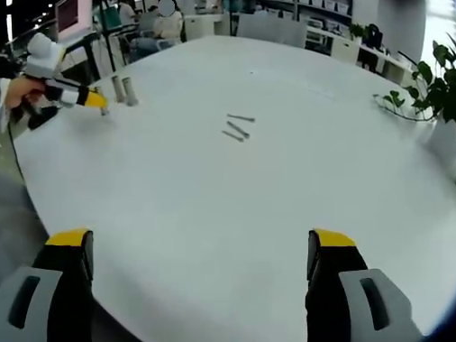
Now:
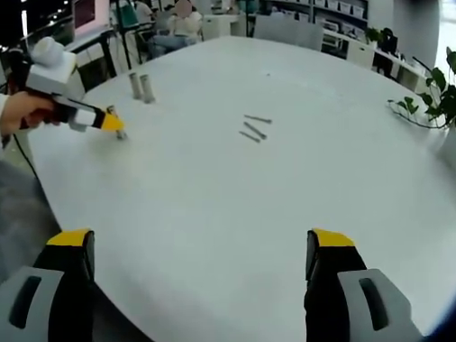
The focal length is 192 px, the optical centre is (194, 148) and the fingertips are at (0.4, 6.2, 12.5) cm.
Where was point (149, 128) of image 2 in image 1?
[133, 130]
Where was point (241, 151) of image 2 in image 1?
[226, 151]
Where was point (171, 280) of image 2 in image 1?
[164, 281]
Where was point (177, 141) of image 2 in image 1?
[161, 142]
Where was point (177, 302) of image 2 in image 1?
[172, 303]
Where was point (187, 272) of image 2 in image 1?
[179, 272]
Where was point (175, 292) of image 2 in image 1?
[168, 293]
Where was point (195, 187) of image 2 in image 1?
[180, 188]
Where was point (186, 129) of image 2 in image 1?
[169, 130]
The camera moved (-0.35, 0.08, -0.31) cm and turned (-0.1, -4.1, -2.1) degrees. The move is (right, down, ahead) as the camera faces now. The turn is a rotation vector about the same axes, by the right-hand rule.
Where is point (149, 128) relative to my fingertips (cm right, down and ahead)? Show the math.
Same point in image 1: (133, 130)
Lens distortion: small
Corrected for the turn = (133, 130) rotated by (0.1, 4.1, 2.1) degrees = (148, 128)
Shift in x = 148 − 149 = -1 px, too small to triangulate
Estimated depth ≈ 34.8 cm
Right of the camera ≈ -8.5 cm
Down from the camera ≈ -3.7 cm
Offset = (right, down, depth) − fingertips = (-8.5, -3.7, 34.8) − (0.4, 6.2, 12.5) = (-8.9, -9.9, 22.3) cm
Between the fingers? no
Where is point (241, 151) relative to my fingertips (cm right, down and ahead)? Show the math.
Same point in image 1: (226, 151)
Lens distortion: small
Corrected for the turn = (226, 151) rotated by (0.1, 4.1, 2.1) degrees = (240, 152)
Shift in x = 240 − 241 = -1 px, too small to triangulate
Estimated depth ≈ 27.8 cm
Right of the camera = (x − centre x) × depth / focal length = (241 − 194) × 27.8 / 192 = 6.8 cm
Down from the camera = (y − centre y) × depth / focal length = (151 − 148) × 27.8 / 192 = 0.4 cm
Offset = (right, down, depth) − fingertips = (6.8, 0.4, 27.8) − (0.4, 6.2, 12.5) = (6.4, -5.8, 15.3) cm
Between the fingers? no
